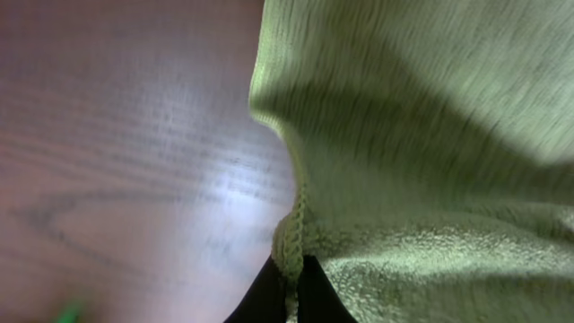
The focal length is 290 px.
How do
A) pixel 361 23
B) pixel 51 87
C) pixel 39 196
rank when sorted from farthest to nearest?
pixel 39 196, pixel 51 87, pixel 361 23

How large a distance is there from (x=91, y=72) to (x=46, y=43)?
2.1 cm

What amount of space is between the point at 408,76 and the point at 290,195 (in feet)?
0.286

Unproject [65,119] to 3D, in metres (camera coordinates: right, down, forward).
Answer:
(-0.113, -0.021, 0.146)

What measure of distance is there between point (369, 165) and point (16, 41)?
0.169 m

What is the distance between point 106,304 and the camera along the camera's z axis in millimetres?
212

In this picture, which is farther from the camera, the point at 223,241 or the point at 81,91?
the point at 223,241

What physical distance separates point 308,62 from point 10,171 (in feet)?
0.567

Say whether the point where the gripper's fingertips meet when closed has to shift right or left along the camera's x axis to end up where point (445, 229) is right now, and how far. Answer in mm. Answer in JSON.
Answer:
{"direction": "right", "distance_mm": 71}

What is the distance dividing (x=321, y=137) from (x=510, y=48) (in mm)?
89

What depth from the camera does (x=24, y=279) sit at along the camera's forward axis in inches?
7.83

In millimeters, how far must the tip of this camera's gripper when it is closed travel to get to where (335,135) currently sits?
65

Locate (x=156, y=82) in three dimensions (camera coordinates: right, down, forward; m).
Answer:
(-0.063, -0.038, 0.138)

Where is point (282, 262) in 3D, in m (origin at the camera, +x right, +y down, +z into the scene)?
(-0.002, 0.028, 0.080)

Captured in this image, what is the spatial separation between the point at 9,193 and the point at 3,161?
2.2 cm

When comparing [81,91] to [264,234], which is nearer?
[81,91]

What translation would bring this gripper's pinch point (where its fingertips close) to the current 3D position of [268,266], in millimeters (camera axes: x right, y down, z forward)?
(-5, -5, -15)

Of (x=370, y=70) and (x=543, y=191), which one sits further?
(x=543, y=191)

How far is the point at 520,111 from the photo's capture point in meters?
0.134

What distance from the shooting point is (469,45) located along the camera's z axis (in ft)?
0.401

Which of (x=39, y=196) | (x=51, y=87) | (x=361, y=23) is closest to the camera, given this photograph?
(x=361, y=23)

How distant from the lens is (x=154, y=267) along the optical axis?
195 millimetres

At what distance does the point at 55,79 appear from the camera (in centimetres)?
13.6

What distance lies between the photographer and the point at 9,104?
142 mm

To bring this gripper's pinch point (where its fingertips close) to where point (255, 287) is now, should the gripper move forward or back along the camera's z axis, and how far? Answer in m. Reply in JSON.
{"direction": "back", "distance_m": 0.027}

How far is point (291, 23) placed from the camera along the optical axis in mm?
119

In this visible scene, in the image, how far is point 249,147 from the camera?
15.4cm
